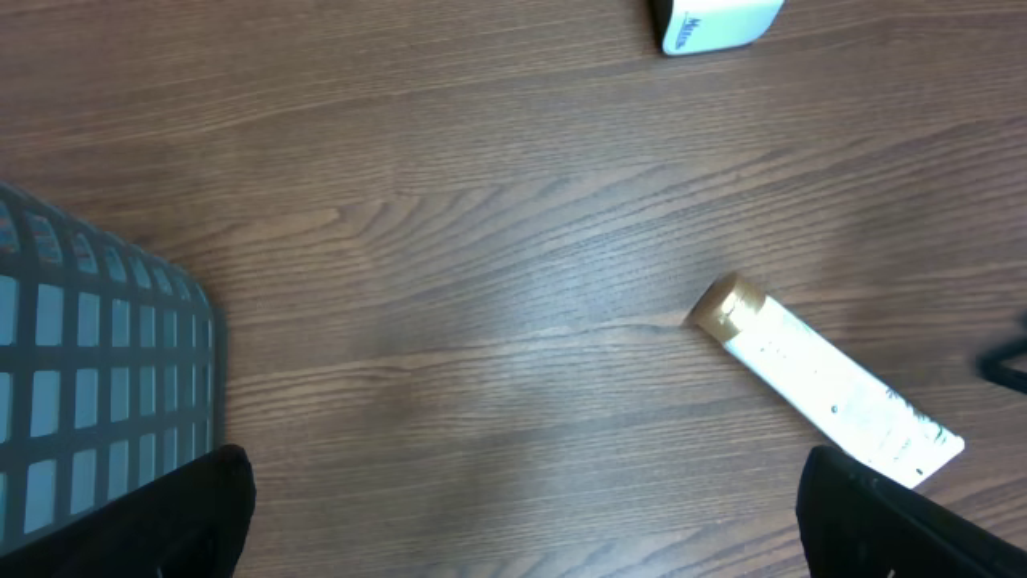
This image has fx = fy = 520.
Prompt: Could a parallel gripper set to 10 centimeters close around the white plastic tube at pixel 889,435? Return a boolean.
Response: true

